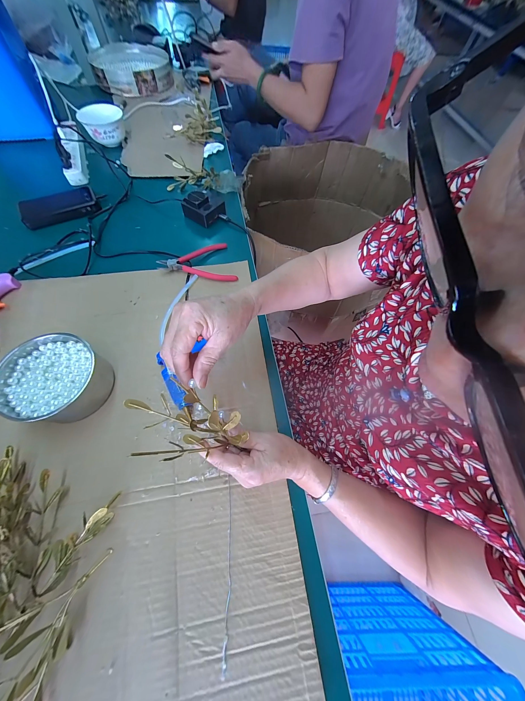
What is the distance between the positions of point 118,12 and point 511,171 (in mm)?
2808

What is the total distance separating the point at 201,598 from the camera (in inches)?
10.14

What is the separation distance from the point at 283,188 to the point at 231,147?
0.594m

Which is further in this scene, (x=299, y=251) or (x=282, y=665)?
(x=299, y=251)

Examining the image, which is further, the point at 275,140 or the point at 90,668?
the point at 275,140

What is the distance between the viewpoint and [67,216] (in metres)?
0.533

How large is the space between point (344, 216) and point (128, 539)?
1.212 meters

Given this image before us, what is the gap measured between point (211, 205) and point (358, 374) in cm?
50.6

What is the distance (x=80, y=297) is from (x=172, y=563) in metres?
0.460

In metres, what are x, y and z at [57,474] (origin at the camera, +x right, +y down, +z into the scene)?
(-0.283, 0.171, 0.309)

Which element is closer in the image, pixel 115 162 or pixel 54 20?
pixel 115 162

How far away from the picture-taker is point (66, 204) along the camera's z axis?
535 millimetres

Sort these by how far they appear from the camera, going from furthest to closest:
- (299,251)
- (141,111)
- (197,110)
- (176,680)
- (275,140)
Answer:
1. (275,140)
2. (141,111)
3. (197,110)
4. (299,251)
5. (176,680)

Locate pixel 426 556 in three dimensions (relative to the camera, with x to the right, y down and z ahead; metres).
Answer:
(0.194, 0.243, 0.264)

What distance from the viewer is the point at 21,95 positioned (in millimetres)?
621

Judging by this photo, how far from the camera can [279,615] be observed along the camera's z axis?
0.257 m

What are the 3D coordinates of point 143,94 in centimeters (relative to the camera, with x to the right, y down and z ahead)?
(-46.2, -99.3, 86.5)

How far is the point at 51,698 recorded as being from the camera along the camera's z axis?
221 millimetres

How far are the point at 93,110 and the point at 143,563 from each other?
43.75 inches

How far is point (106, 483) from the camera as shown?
304 millimetres

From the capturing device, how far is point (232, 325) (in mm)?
231

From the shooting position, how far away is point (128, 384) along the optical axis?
361mm

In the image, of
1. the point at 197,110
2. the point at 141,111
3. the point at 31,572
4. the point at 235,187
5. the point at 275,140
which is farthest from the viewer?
the point at 275,140
